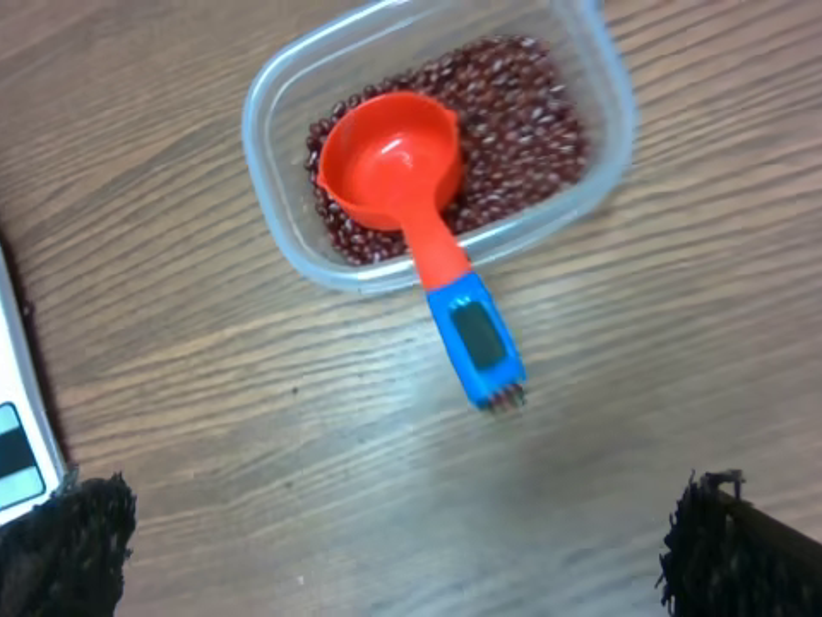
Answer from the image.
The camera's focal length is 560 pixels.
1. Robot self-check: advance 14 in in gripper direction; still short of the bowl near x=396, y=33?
no
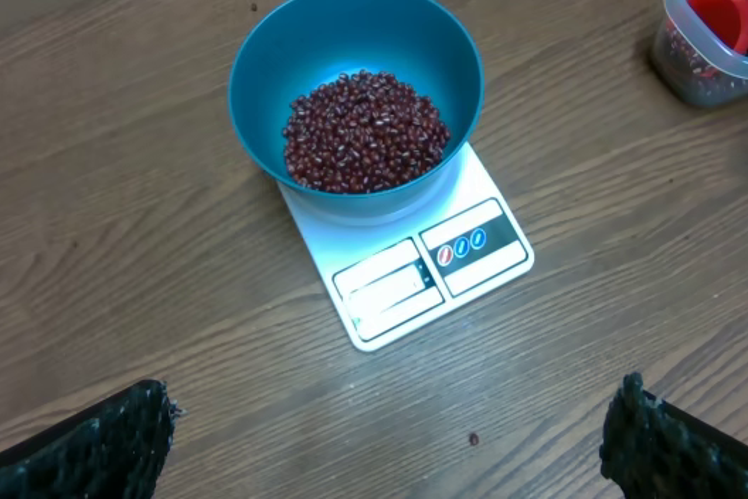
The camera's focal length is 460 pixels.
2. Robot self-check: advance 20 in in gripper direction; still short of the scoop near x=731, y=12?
no
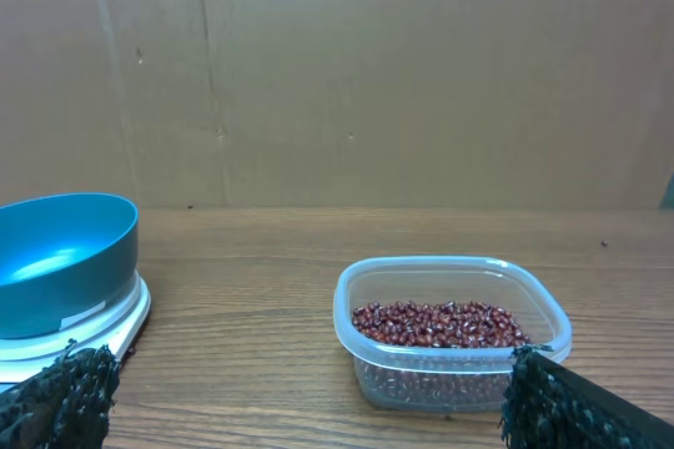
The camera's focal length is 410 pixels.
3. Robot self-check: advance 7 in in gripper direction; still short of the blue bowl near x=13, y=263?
yes
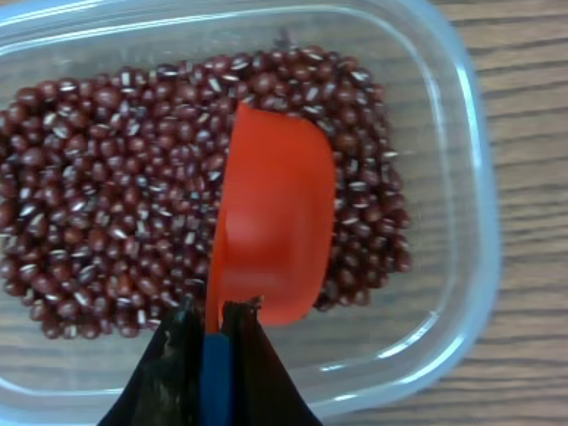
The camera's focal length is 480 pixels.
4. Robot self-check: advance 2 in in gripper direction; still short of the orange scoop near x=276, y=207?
no
